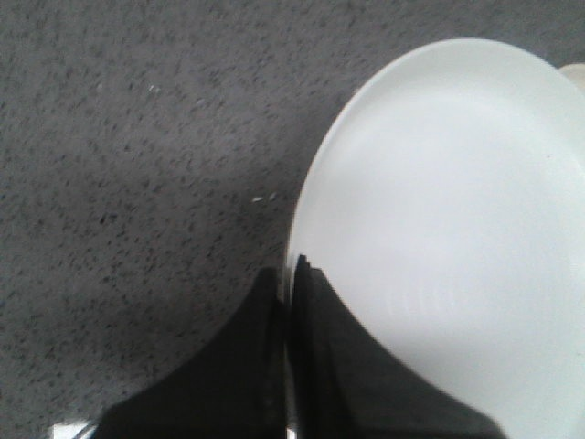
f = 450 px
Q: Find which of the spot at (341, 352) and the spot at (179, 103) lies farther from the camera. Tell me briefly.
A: I'd go with the spot at (179, 103).
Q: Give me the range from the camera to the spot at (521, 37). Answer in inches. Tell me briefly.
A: The depth is 11.9 inches.
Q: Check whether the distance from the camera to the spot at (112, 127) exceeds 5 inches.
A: Yep
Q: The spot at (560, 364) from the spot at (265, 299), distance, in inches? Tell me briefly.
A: ~5.9 inches
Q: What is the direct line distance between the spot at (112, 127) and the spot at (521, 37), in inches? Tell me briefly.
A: Somewhere around 10.4 inches.
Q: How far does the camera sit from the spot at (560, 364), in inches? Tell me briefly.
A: I'd estimate 7.3 inches.
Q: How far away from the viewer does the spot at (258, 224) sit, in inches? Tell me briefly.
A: It's about 9.2 inches away.
